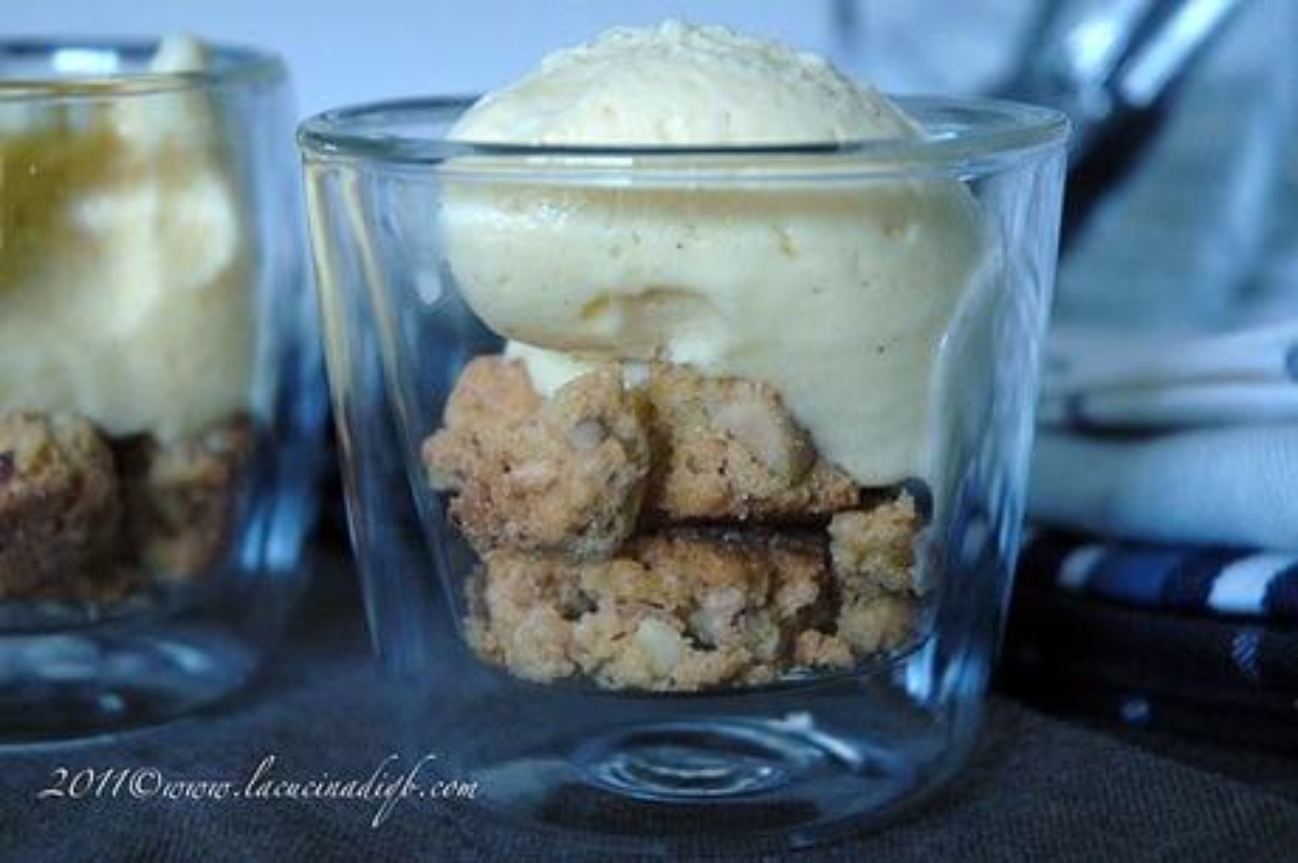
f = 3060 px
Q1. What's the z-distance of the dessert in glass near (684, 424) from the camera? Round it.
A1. 31 centimetres

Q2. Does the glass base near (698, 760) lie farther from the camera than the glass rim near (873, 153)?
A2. Yes

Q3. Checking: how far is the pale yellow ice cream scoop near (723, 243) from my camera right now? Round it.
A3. 30 centimetres

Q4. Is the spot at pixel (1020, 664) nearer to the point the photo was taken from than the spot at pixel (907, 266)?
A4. No

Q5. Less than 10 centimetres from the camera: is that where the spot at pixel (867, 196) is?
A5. No

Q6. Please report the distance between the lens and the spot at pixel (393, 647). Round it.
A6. 34 centimetres

